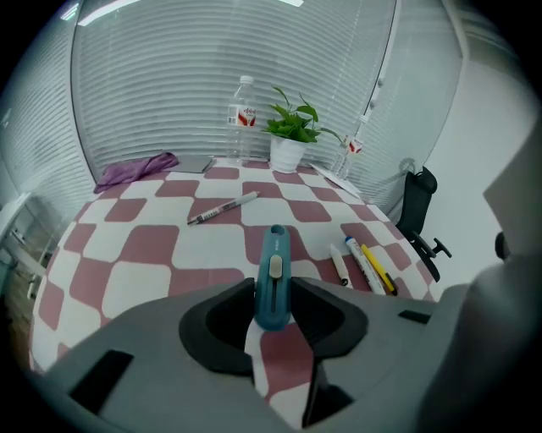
**Say the depth of the spot at pixel (255, 328). I need it in cm. Return JSON.**
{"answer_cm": 9.9}

**Is the spot at pixel (276, 253) nearer the camera than the spot at pixel (251, 193) is? Return JSON.**
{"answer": true}

**Estimate the distance between the camera and the spot at pixel (214, 282). I need it in cm. Return JSON.**
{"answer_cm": 12.4}

**Along the viewing direction, how far away is the spot at pixel (190, 190), in cm? Return JSON.**
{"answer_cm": 22.8}

**Camera distance of the spot at pixel (326, 198), in cm? Return JSON.**
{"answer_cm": 30.5}

**Checking: how far is the spot at pixel (199, 295) from my camera right now, in cm? Return JSON.**
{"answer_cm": 6.4}

**Please determine how far apart the spot at pixel (276, 253) and the spot at pixel (199, 295) are. I need it in cm. Return JSON.**
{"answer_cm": 7.4}

